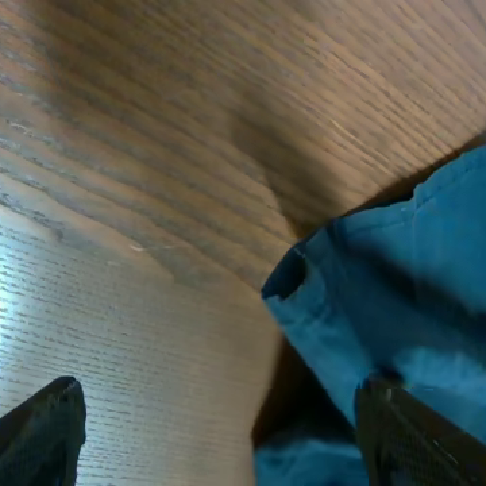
Relative to my fingertips, how far to the side is the navy cloth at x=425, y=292 in mm?
right by 127
Need depth of the navy cloth from the camera. I need it in mm. Leave out the unit.
270
